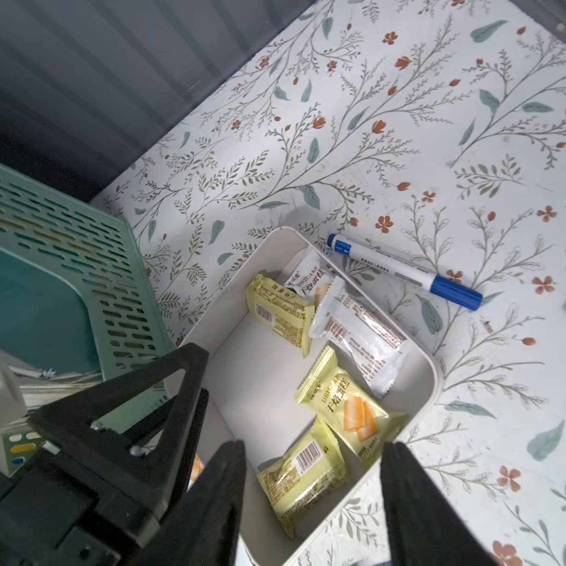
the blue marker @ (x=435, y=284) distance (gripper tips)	197 millimetres
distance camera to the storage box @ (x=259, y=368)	317 millimetres
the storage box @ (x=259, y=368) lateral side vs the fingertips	left
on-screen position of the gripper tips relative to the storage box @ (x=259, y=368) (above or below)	below
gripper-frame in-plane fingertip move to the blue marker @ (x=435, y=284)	96 millimetres right, 33 millimetres down
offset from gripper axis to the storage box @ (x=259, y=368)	59 millimetres left, 130 millimetres down
